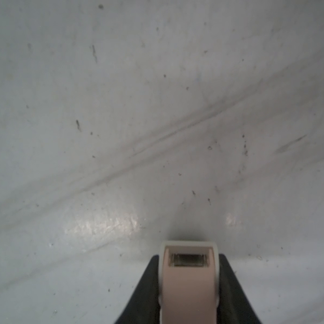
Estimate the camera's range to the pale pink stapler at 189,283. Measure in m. 0.08
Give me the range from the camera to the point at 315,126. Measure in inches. 3
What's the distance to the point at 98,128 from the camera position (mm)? 95
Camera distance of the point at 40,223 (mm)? 110
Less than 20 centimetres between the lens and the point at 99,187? yes
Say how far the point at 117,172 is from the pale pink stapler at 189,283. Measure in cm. 6
